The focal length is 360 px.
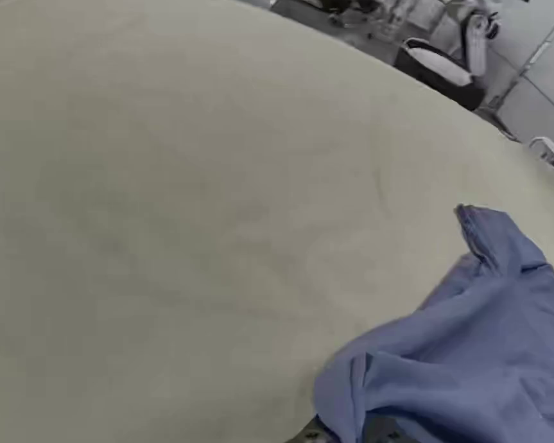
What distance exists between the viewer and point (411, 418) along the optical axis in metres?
0.21

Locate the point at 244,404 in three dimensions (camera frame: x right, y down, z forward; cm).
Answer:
(-2.5, 11.6, 21.6)

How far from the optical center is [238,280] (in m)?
0.28

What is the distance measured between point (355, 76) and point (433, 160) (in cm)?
28.9

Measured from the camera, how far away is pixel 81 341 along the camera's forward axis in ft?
0.69

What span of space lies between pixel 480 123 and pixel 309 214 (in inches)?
35.13

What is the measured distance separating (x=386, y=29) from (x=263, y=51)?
3974mm

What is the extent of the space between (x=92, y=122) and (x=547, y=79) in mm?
3535

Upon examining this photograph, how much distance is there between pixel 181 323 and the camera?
9.60 inches

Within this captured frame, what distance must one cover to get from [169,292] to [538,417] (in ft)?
1.08

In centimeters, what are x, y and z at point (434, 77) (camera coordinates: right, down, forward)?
(105.6, -104.4, 228.5)

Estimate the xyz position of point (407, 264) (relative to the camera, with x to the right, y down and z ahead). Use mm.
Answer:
(138, 45, 367)

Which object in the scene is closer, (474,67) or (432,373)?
(432,373)

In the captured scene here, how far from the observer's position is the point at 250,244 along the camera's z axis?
31.3 centimetres

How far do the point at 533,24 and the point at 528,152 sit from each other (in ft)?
9.71

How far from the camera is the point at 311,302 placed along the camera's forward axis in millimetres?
292

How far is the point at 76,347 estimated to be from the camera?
0.677 feet

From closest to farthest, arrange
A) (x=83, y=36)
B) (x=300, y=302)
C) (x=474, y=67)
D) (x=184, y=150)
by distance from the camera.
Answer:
(x=300, y=302) → (x=184, y=150) → (x=83, y=36) → (x=474, y=67)

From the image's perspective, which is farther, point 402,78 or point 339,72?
point 402,78

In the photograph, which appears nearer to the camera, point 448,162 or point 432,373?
point 432,373

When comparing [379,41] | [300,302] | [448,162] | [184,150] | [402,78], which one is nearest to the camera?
[300,302]

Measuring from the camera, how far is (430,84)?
2.33 metres

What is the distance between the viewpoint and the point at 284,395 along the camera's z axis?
9.03 inches
